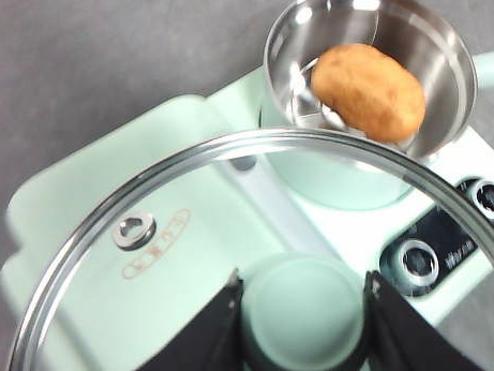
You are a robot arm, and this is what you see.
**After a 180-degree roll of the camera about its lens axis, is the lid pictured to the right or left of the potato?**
right

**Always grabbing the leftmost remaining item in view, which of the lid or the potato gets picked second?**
the potato

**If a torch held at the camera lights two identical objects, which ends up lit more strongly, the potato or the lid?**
the lid

